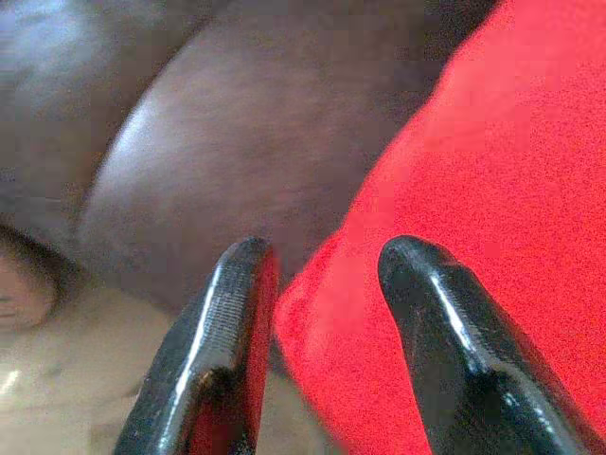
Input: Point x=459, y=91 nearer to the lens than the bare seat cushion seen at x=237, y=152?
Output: yes
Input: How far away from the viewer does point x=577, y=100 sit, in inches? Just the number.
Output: 6.2
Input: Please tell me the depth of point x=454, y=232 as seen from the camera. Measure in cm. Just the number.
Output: 15.6
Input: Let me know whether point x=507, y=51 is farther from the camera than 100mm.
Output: yes
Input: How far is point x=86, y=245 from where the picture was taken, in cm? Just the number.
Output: 40.0
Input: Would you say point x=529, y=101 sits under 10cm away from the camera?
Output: no
